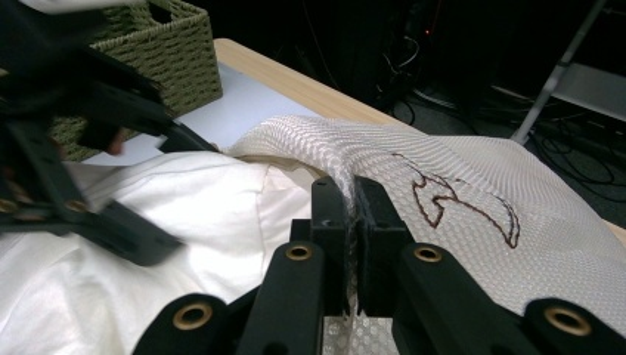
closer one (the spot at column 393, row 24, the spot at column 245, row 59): spot at column 245, row 59
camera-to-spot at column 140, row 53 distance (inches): 14.5
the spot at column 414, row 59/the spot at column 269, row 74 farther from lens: spot at column 414, row 59
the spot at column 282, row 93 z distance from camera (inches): 20.6
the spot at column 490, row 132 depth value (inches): 64.7
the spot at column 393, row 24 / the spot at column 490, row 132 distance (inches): 29.3
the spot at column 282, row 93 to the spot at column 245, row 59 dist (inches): 5.7
